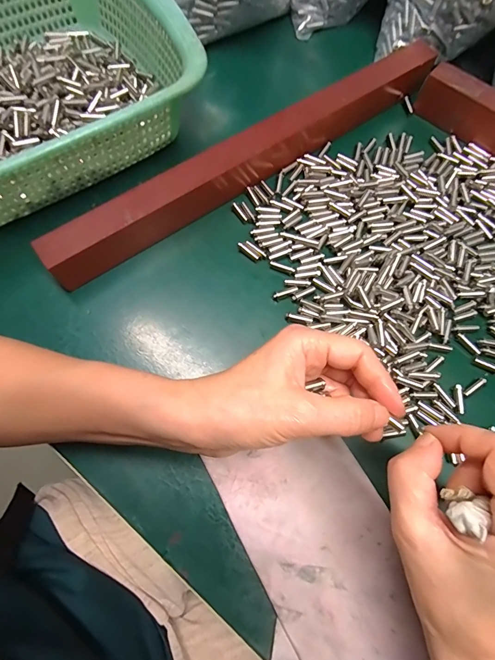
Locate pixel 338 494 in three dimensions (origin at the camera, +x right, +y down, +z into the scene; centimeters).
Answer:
(6.0, 10.8, 23.5)

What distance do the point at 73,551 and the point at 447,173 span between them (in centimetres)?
50.1

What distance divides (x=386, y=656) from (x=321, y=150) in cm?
38.1

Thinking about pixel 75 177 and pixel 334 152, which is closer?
pixel 75 177

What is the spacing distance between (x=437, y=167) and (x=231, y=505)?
339mm

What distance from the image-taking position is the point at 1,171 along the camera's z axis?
22.5cm

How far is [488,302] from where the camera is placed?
0.942ft

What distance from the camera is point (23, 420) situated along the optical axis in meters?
0.192

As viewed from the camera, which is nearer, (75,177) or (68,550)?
(75,177)

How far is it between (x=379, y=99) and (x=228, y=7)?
0.170 m

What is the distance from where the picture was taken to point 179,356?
10.39 inches

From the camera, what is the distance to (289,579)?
218 mm

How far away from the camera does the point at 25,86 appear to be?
0.285 meters

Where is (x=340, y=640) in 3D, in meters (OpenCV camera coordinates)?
(0.054, 0.181, 0.208)

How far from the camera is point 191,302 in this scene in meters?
0.280

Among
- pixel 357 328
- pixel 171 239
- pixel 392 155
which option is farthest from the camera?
pixel 392 155

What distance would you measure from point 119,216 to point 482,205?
0.310m

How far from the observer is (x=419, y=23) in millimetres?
344

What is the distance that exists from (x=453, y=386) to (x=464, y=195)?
0.575 feet

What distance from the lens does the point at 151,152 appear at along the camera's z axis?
1.022 ft

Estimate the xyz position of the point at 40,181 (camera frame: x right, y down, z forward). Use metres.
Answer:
(-0.151, -0.109, 0.261)

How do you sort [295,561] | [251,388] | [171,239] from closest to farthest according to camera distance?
[251,388]
[295,561]
[171,239]

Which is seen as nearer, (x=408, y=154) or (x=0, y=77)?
(x=0, y=77)
